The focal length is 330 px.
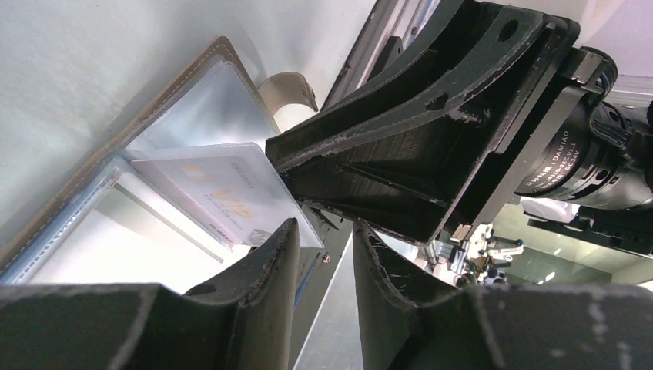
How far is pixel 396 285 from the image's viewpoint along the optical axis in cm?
7.4

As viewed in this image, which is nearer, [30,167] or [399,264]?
[399,264]

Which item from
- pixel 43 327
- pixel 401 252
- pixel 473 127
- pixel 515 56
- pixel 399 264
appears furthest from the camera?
pixel 401 252

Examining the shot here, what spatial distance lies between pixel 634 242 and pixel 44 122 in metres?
0.294

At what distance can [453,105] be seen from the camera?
122 millimetres

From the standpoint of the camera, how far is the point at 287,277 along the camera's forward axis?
0.103m

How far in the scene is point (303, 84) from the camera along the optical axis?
0.191 metres

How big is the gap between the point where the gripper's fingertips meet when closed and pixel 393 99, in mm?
70

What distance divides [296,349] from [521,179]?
0.933ft

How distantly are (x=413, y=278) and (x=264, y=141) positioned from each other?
6.24 inches

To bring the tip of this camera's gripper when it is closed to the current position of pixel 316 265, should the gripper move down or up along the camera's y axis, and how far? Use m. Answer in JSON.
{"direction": "down", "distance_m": 0.059}

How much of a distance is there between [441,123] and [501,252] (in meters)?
2.491

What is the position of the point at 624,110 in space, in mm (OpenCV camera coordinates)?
(148, -38, 164)

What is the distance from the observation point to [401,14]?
34.6 cm

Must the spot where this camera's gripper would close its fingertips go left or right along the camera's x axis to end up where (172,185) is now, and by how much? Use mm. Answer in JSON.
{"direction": "left", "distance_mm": 69}

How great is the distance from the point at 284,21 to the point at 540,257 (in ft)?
13.375

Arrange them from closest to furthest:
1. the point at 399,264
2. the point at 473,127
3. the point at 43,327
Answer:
1. the point at 43,327
2. the point at 399,264
3. the point at 473,127

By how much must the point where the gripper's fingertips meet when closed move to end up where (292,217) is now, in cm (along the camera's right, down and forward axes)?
(-1.4, -0.4, -0.8)

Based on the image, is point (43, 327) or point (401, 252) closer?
point (43, 327)

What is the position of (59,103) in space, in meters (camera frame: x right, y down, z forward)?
(-0.096, -0.030, 0.117)

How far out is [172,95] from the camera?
152 millimetres

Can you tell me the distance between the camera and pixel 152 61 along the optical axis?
0.141 meters

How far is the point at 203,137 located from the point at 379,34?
21.3 cm

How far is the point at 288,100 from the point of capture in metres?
0.209

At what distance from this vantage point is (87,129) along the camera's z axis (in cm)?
12.7

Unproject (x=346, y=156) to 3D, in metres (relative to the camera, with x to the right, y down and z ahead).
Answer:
(0.008, -0.013, 0.142)

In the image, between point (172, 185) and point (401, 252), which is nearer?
point (172, 185)
